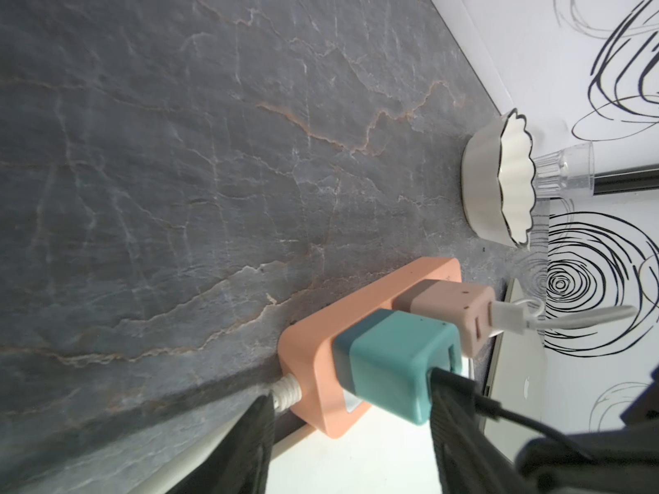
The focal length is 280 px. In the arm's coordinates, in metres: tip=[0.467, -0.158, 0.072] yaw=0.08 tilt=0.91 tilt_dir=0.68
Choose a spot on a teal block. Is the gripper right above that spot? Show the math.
Teal block: pixel (391, 367)
Going straight down, the gripper lands at: (260, 357)
Offset right in the picture ~ 0.018 m
Offset up in the picture ~ 0.009 m (measured parallel to the ground, though from here the point appears below the landing spot)
Picture right, in the arm's axes = (cos(yaw), sin(yaw)) = (cos(0.08), sin(0.08)) = (0.997, 0.080)
Picture up, in the arm's axes = (-sin(yaw), cos(yaw)) = (-0.080, 0.997)
Move = offset right * picture right + offset up * picture up = 0.018 * (0.997, 0.080) + 0.009 * (-0.080, 0.997) = (0.017, 0.010) m
Target = tip + move = (0.467, -0.158) + (0.017, 0.010) = (0.484, -0.148) m
Length of the move = sqrt(0.017**2 + 0.010**2) = 0.01972 m
Lined up (within 0.02 m)? 0.01972 < 0.02, so yes
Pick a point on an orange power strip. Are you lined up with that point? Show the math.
Orange power strip: pixel (314, 337)
Going straight down, the gripper lands at: (260, 357)
Offset right in the picture ~ 0.014 m
Offset up in the picture ~ 0.011 m
Picture right, in the arm's axes = (cos(yaw), sin(yaw)) = (cos(0.08), sin(0.08)) = (0.997, 0.080)
Picture up, in the arm's axes = (-sin(yaw), cos(yaw)) = (-0.080, 0.997)
Move = offset right * picture right + offset up * picture up = 0.014 * (0.997, 0.080) + 0.011 * (-0.080, 0.997) = (0.013, 0.012) m
Target = tip + move = (0.467, -0.158) + (0.013, 0.012) = (0.480, -0.146) m
Length of the move = sqrt(0.013**2 + 0.012**2) = 0.018 m
Lined up (within 0.02 m)? 0.018 < 0.02, so yes
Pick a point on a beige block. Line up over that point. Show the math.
Beige block: pixel (442, 307)
Going straight down, the gripper lands at: (260, 357)
Offset right in the picture ~ 0.068 m
Offset up in the picture ~ 0.022 m
Picture right, in the arm's axes = (cos(yaw), sin(yaw)) = (cos(0.08), sin(0.08)) = (0.997, 0.080)
Picture up, in the arm's axes = (-sin(yaw), cos(yaw)) = (-0.080, 0.997)
Move = offset right * picture right + offset up * picture up = 0.068 * (0.997, 0.080) + 0.022 * (-0.080, 0.997) = (0.066, 0.027) m
Target = tip + move = (0.467, -0.158) + (0.066, 0.027) = (0.533, -0.131) m
Length of the move = sqrt(0.066**2 + 0.027**2) = 0.071 m
Lined up to begin with (within 0.02 m)? 0.071 >= 0.02, so no
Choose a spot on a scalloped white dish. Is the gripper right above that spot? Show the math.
Scalloped white dish: pixel (498, 183)
Going straight down, the gripper lands at: (260, 357)
Offset right in the picture ~ 0.217 m
Offset up in the picture ~ 0.107 m
Picture right, in the arm's axes = (cos(yaw), sin(yaw)) = (cos(0.08), sin(0.08)) = (0.997, 0.080)
Picture up, in the arm's axes = (-sin(yaw), cos(yaw)) = (-0.080, 0.997)
Move = offset right * picture right + offset up * picture up = 0.217 * (0.997, 0.080) + 0.107 * (-0.080, 0.997) = (0.208, 0.124) m
Target = tip + move = (0.467, -0.158) + (0.208, 0.124) = (0.675, -0.034) m
Length of the move = sqrt(0.208**2 + 0.124**2) = 0.242 m
Lined up (within 0.02 m)? 0.242 >= 0.02, so no
